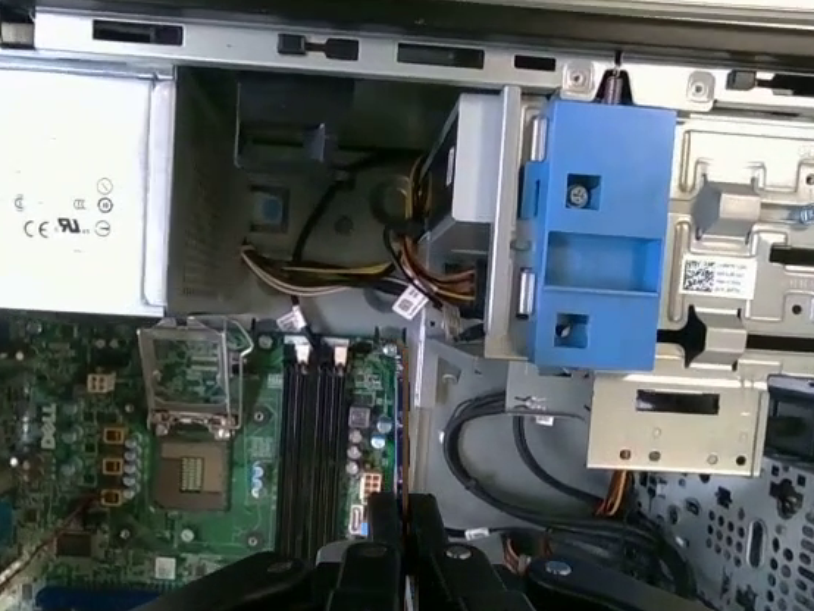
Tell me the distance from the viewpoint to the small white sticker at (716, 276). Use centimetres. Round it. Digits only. 19
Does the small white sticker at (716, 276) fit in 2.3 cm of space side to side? yes
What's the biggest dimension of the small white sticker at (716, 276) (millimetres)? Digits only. 25
